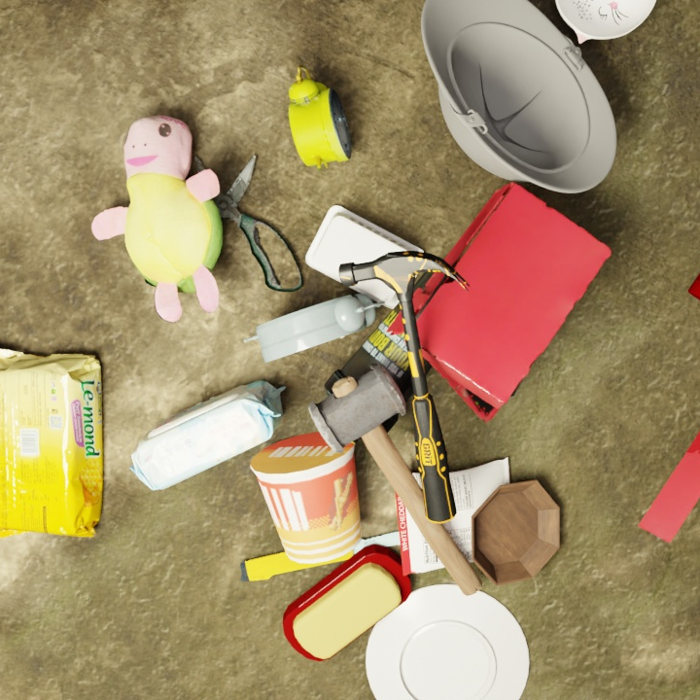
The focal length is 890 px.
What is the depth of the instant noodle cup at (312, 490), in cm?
106.4
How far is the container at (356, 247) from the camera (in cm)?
105.2
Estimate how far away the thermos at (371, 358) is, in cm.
104.7
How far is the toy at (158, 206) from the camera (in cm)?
102.2
